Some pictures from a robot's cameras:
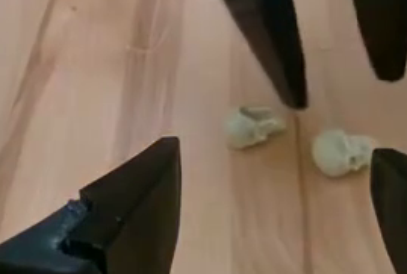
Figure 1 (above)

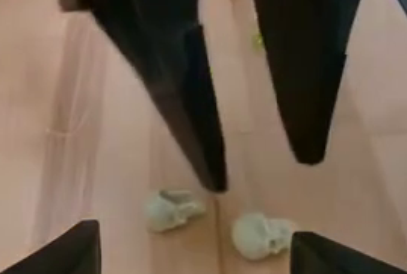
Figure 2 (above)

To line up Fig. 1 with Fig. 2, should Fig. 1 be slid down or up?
down
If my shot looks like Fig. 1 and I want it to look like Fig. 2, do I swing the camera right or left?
right
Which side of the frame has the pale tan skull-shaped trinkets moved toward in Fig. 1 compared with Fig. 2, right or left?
right
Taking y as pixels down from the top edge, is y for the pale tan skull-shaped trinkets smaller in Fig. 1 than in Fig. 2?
yes
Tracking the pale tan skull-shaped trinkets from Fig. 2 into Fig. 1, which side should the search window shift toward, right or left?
right
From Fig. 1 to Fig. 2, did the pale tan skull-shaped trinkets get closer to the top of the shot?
no
